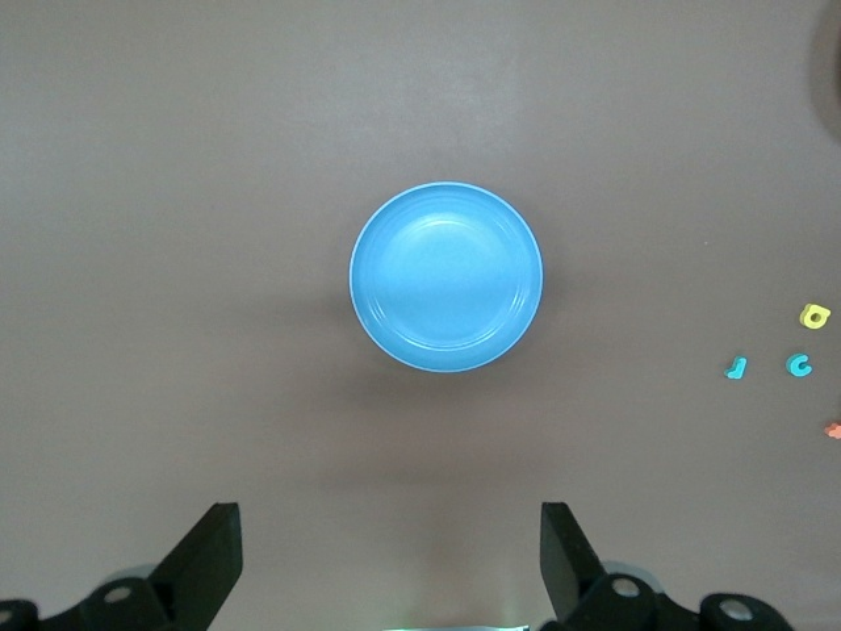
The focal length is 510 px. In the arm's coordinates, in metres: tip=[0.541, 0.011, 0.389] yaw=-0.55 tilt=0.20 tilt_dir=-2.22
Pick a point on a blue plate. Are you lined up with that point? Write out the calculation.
Blue plate: at (447, 276)
Spot straight below the gripper: (421, 275)
Gap right in the picture ~ 0.028 m
Gap up in the picture ~ -0.002 m
Picture right, in the arm's axes = (cos(yaw), sin(yaw)) = (cos(-0.55), sin(-0.55)) = (0.853, -0.523)
Picture up, in the arm's axes = (-sin(yaw), cos(yaw)) = (0.523, 0.853)
Move = gap right * picture right + gap up * picture up = 0.028 * (0.853, -0.523) + (-0.002) * (0.523, 0.853) = (0.023, -0.016) m
Target = tip + move = (0.541, 0.011) + (0.023, -0.016) = (0.564, -0.005) m
Distance to move = sqrt(0.023**2 + (-0.016)**2) = 0.028 m
Lined up (within 0.02 m)? 0.028 >= 0.02, so no
